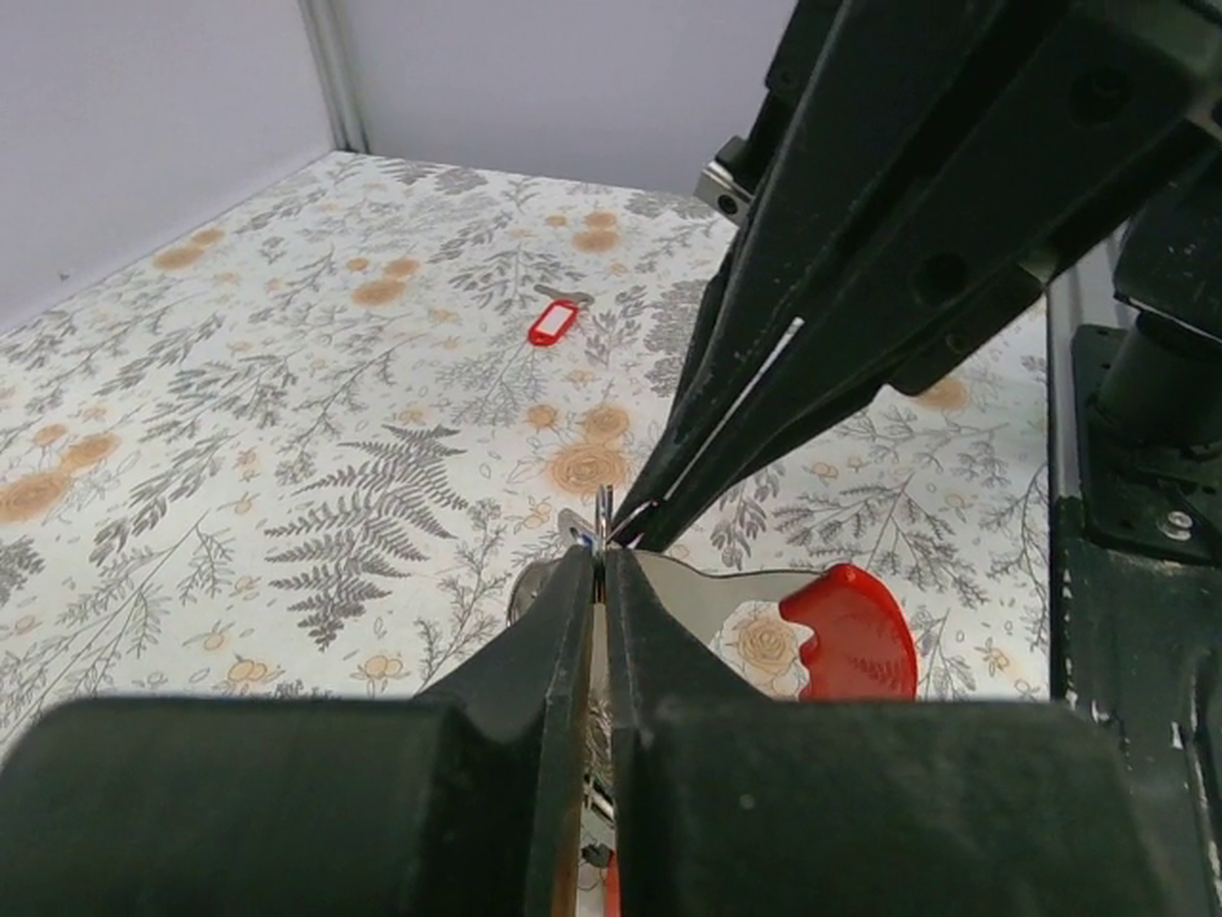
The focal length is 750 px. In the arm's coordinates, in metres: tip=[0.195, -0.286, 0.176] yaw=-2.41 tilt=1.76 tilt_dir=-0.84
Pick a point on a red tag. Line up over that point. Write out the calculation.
Red tag: at (558, 316)
Going straight down, the gripper lands at: (614, 890)
Gap right in the image ≈ -0.039 m
Gap up in the image ≈ 0.368 m
Image right, in the arm's axes = (cos(yaw), sin(yaw)) = (cos(-2.41), sin(-2.41)) = (-0.744, -0.668)
Image up, in the arm's axes = (-sin(yaw), cos(yaw)) = (0.668, -0.744)
Move = gap right × image right + gap up × image up = -0.039 × (-0.744, -0.668) + 0.368 × (0.668, -0.744) = (0.275, -0.248) m
Target = tip + move = (0.195, -0.286) + (0.275, -0.248) = (0.470, -0.534) m
Distance to move = √(0.275² + (-0.248)²) = 0.370 m
Already lined up (within 0.02 m)? 0.370 ≥ 0.02, so no
